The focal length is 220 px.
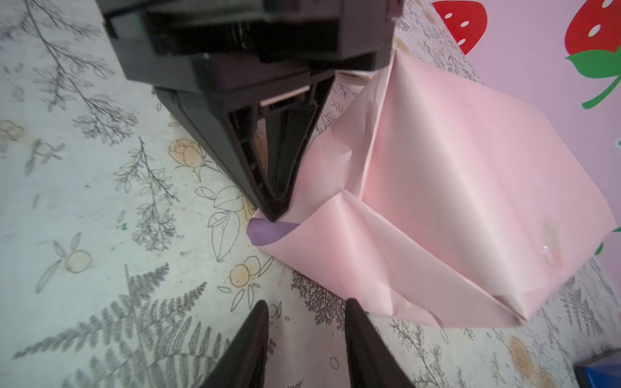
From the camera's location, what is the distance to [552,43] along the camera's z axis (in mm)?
392

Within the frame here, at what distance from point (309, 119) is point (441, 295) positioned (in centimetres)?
9.3

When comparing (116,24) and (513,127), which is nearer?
(116,24)

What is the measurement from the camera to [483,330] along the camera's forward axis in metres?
0.182

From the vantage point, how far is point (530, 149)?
0.140 meters

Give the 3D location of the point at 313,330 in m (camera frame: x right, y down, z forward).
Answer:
(0.004, 0.074, 0.122)

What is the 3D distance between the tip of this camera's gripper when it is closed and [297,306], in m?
0.031

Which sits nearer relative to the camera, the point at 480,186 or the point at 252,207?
the point at 480,186

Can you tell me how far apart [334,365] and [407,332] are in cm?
6.0

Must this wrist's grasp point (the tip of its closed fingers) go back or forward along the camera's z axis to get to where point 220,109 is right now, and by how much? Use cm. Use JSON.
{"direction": "back", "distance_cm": 3.1}

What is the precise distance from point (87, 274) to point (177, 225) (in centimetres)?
3.6

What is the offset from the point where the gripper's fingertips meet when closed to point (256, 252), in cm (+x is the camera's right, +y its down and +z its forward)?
(-2.7, -1.7, 2.9)

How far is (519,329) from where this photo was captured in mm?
204

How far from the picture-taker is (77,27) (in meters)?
0.126

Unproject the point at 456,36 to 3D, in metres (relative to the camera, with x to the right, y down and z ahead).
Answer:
(0.345, -0.329, 0.501)

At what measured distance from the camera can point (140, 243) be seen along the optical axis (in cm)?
10.2

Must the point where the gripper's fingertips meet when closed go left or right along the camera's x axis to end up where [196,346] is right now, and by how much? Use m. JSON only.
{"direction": "left", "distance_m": 0.049}

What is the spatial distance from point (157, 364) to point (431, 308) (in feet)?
0.391

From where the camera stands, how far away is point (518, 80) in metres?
0.433

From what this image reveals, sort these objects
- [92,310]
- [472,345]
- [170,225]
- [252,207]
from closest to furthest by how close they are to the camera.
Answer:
[92,310] < [170,225] < [252,207] < [472,345]

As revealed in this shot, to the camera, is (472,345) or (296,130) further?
(472,345)

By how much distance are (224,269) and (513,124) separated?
0.652 ft

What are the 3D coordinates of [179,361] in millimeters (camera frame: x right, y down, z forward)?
(-55, 69, 93)

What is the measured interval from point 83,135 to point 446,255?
0.177m

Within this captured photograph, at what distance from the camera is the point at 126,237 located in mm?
101

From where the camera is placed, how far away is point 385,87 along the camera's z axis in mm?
100

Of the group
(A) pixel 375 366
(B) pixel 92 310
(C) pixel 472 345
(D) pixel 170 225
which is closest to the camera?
(A) pixel 375 366
